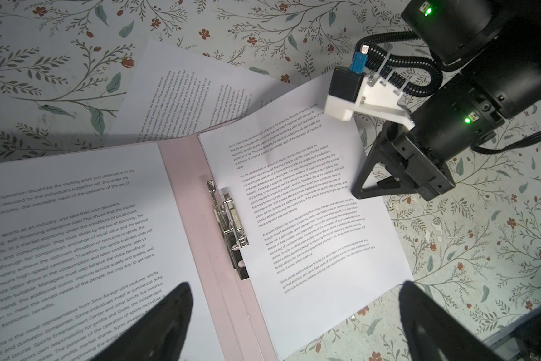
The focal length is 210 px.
Turn this photo upside down. Is the gripper then to the left or right of the pale pink folder?
A) right B) left
B)
If the wrist camera were remounted upside down, on which side of the gripper would the pale pink folder show up in its photos, right or left?
A) left B) right
B)
